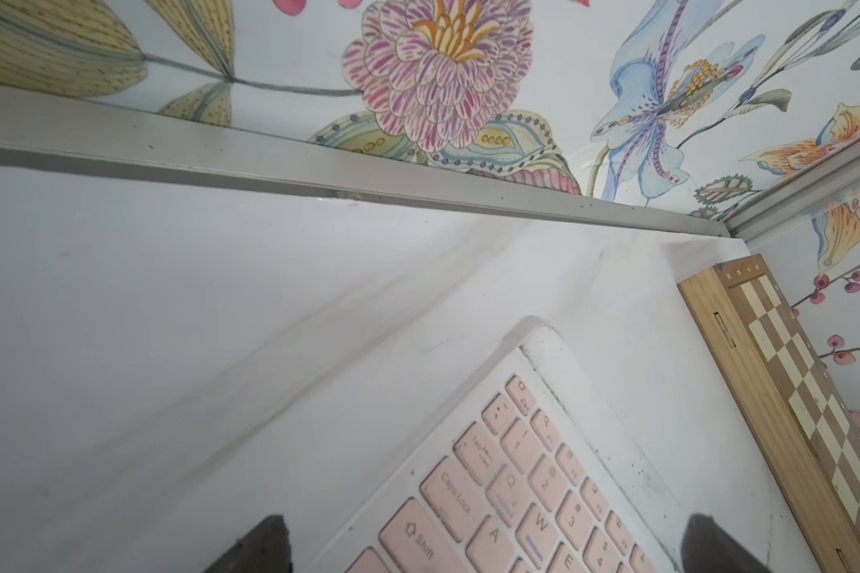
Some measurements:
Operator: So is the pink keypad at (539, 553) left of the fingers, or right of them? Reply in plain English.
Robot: Right.
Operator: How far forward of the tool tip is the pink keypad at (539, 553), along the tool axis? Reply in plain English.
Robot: About 2.8 cm.
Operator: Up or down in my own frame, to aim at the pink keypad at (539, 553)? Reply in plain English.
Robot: Down, toward the pink keypad at (539, 553).
